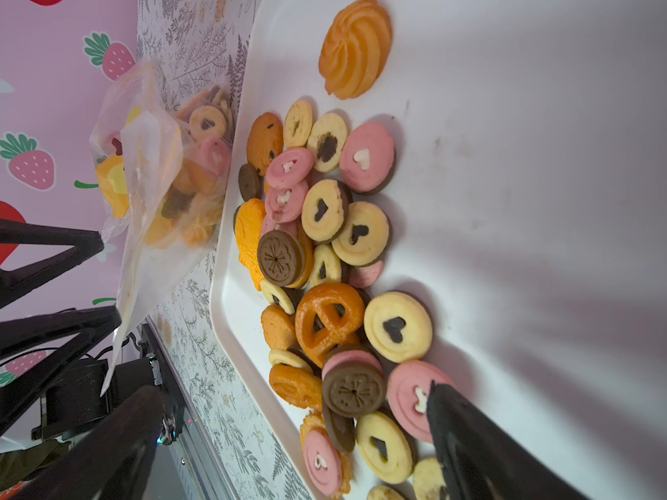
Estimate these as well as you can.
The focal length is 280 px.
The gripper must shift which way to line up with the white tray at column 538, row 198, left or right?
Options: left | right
right
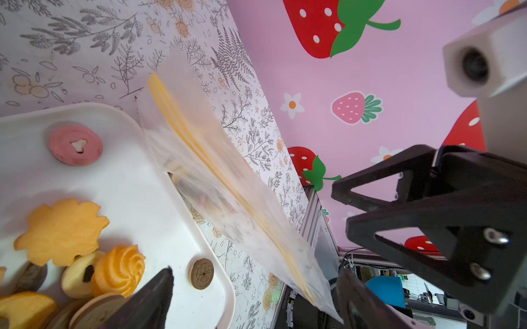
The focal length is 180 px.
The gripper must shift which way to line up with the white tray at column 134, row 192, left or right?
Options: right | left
left
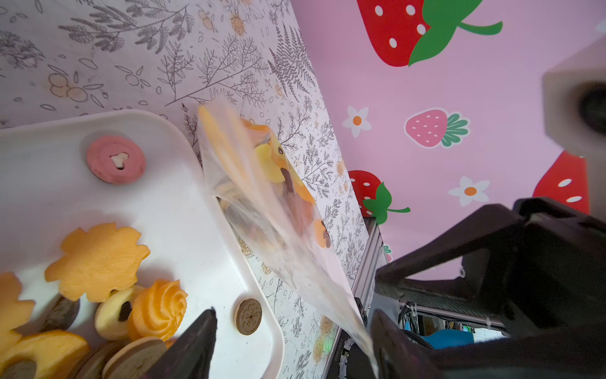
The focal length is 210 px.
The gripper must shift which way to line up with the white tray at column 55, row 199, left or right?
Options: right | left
left
